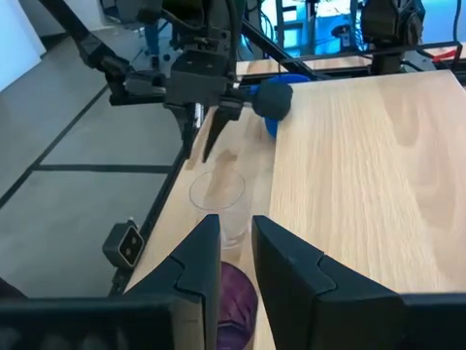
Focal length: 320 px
What's the approach-axis offset to the purple cup near <233, 286> from the fingertips?
Options: 202 mm | 48 mm | 78 mm | 126 mm
Answer: 126 mm
Teleop check: in the wrist view, should I jog up or down to line up with the purple cup near <233, 286>, and how far?
Options: 130 mm up | 130 mm down
Answer: 130 mm down
